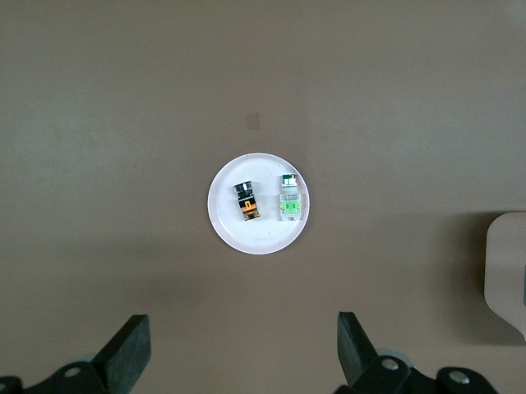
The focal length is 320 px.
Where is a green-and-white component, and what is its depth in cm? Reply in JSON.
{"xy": [289, 197], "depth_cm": 56.8}
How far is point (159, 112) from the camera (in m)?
0.588
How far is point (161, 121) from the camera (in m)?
0.589
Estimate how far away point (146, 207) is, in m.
0.599
